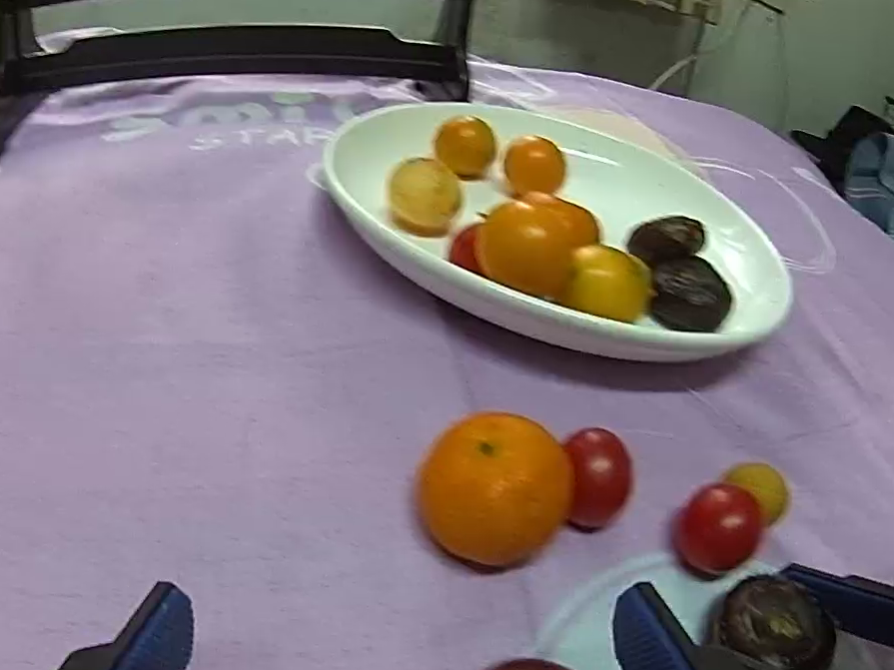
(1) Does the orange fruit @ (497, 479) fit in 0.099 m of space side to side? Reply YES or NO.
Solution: YES
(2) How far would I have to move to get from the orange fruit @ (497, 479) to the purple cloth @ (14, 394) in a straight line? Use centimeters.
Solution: 16.9 cm
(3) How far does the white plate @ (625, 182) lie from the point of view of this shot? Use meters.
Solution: 0.368 m
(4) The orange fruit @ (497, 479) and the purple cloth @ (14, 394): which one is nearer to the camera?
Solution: the orange fruit
